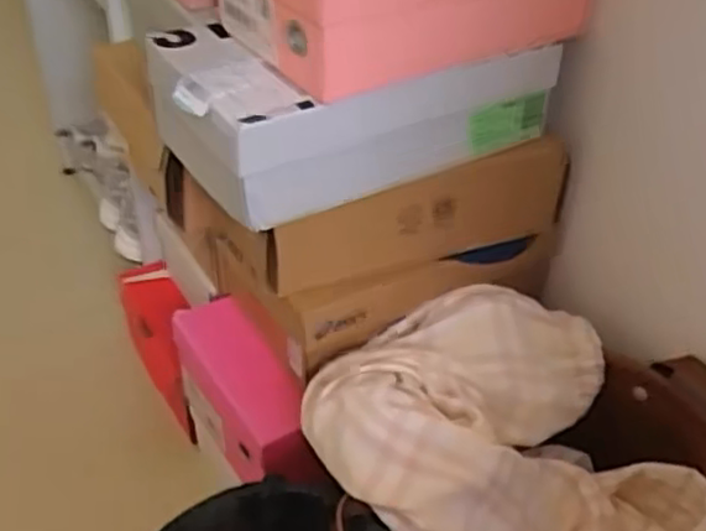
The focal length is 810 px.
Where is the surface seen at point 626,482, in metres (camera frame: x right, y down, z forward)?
(0.258, 0.203, 0.752)

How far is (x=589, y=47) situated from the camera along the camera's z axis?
0.711 meters

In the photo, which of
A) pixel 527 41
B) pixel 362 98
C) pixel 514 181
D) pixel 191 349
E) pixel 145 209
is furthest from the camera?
pixel 145 209

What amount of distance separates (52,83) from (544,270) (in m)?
0.974

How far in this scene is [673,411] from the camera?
759 mm

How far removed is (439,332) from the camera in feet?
2.408

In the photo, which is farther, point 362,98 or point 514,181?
point 514,181

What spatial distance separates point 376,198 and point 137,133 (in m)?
0.333

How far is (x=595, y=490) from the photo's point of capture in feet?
2.414

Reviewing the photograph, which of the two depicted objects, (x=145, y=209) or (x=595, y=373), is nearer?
(x=595, y=373)

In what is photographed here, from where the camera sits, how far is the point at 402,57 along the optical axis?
618mm

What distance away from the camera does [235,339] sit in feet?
2.815

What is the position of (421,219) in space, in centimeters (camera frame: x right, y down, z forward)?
(6.4, -4.2, 74.0)

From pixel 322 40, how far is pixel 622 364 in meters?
0.434

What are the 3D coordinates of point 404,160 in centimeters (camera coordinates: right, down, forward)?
(4.5, -9.0, 68.3)

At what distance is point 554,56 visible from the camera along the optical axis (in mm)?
717

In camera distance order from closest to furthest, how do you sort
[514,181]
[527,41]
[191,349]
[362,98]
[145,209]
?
[362,98]
[527,41]
[514,181]
[191,349]
[145,209]

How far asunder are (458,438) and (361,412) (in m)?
0.077

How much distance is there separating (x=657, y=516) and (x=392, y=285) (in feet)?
1.128

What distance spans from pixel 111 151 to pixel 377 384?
2.719ft

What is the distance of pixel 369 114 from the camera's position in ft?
2.046

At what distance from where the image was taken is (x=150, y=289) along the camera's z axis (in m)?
1.085

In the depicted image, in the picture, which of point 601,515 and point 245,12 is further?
point 601,515
